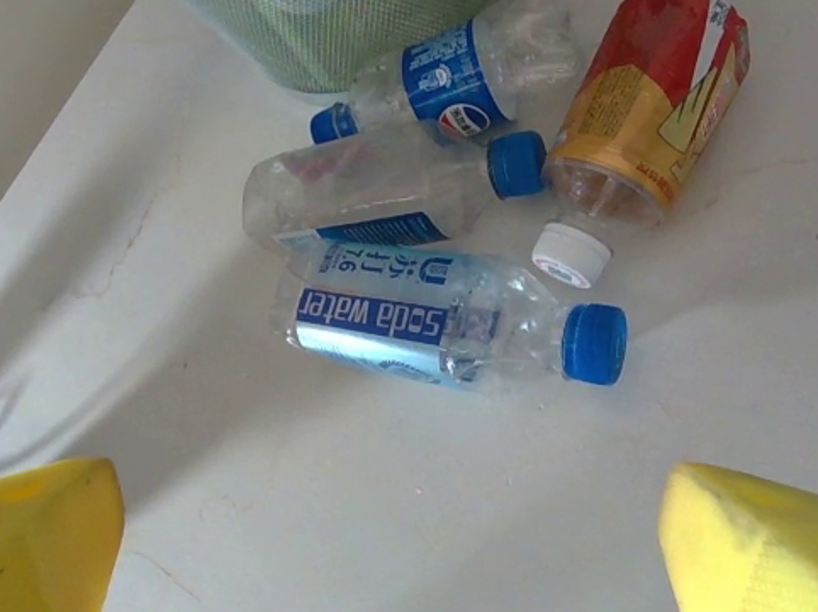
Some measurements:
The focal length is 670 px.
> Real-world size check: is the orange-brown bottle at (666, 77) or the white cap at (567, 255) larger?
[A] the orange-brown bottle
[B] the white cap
[A]
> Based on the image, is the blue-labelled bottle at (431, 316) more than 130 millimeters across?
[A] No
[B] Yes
[A]
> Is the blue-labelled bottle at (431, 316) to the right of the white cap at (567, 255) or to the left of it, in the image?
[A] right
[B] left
[B]
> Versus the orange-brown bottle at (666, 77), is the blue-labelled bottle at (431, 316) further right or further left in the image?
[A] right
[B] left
[B]
